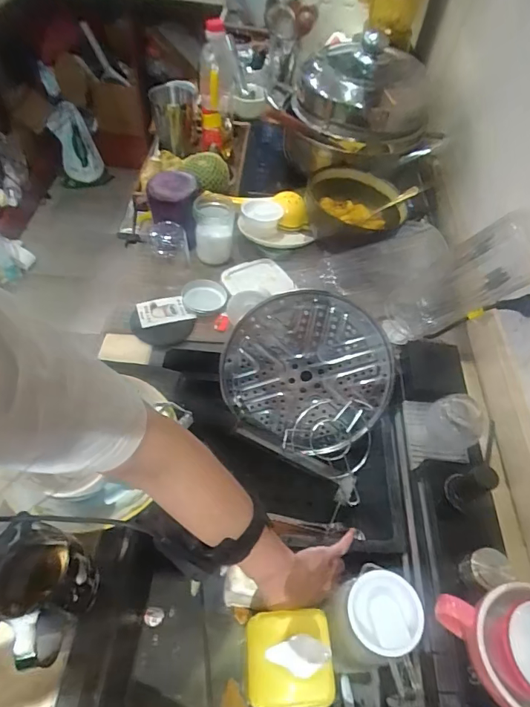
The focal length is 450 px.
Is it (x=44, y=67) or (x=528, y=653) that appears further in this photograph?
(x=44, y=67)

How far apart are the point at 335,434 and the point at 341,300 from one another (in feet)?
0.660

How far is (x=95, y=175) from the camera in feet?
6.343

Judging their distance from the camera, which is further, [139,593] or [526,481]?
[139,593]

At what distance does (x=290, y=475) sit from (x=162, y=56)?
5.421 ft

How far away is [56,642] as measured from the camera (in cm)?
41.7

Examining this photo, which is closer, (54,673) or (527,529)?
(54,673)

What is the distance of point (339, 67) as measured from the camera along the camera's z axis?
0.748m

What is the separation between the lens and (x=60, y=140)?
1724 mm

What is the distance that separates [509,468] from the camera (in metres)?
0.563

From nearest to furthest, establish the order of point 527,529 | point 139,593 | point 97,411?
1. point 97,411
2. point 527,529
3. point 139,593

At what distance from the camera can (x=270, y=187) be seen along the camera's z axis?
0.832 meters

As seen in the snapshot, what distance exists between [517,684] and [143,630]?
0.444m

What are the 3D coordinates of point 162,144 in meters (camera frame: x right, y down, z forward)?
(-0.190, -0.389, 0.842)

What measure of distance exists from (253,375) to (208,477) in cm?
31.1

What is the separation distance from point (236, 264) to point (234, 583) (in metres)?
0.463

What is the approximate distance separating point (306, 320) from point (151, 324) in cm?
22.3

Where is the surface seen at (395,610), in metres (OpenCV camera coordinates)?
(0.128, 0.252, 0.443)

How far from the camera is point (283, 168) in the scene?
2.790ft

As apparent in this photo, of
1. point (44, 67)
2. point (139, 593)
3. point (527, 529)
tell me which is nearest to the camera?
point (527, 529)

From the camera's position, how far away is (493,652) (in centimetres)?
38.6

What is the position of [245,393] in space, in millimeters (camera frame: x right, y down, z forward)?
(-29, 58, 665)

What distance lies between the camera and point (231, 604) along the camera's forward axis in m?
0.628
